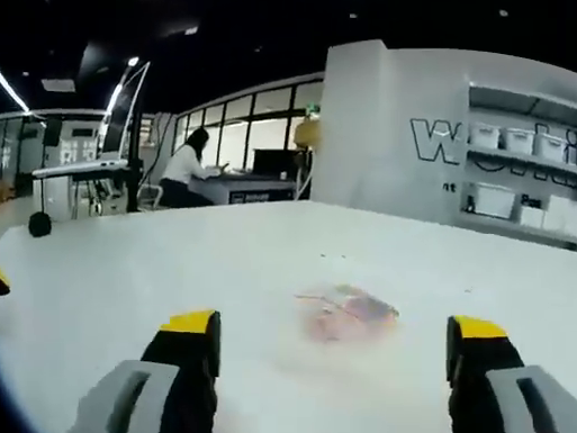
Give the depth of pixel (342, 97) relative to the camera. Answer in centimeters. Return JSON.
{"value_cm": 251}
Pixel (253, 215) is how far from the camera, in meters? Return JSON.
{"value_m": 0.68}
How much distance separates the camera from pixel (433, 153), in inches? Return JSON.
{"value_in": 86}
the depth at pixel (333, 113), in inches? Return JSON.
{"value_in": 102}
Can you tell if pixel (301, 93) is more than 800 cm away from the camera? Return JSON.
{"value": false}
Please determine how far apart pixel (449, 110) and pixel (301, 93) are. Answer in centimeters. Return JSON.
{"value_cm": 232}
